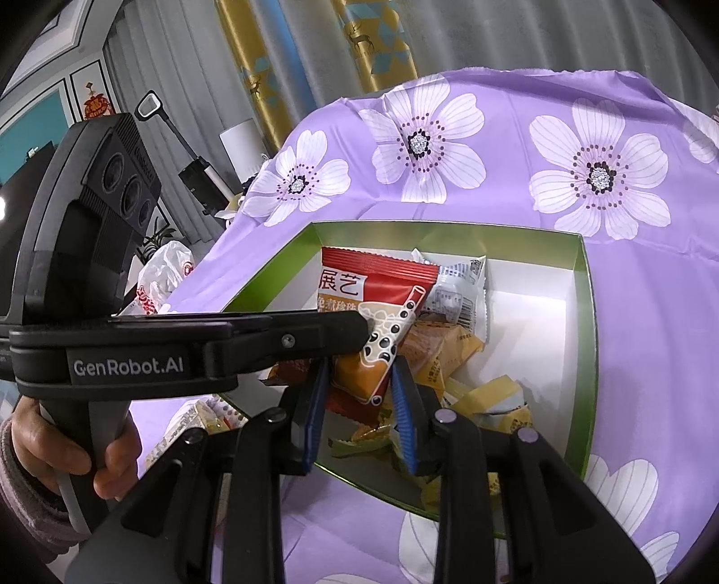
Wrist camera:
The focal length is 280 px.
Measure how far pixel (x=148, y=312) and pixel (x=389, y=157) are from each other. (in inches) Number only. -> 31.5
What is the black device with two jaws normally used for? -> Gripping and picking up objects
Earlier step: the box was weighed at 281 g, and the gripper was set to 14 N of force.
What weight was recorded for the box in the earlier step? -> 281 g
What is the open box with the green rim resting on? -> A purple flowered cloth
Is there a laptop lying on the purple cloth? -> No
